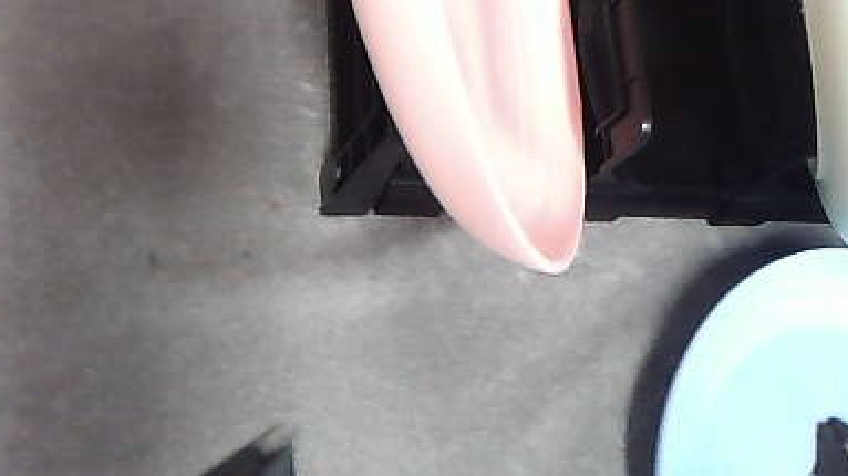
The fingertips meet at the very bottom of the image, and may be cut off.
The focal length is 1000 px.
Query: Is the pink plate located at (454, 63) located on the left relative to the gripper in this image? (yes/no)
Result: yes
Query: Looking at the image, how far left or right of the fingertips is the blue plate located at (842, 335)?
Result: right: 12.1 centimeters
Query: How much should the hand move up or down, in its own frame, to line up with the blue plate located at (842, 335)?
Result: down: 12.8 centimeters
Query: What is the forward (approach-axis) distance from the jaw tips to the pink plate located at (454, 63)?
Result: approximately 11.4 centimeters
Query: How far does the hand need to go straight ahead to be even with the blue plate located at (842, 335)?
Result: approximately 28.0 centimeters
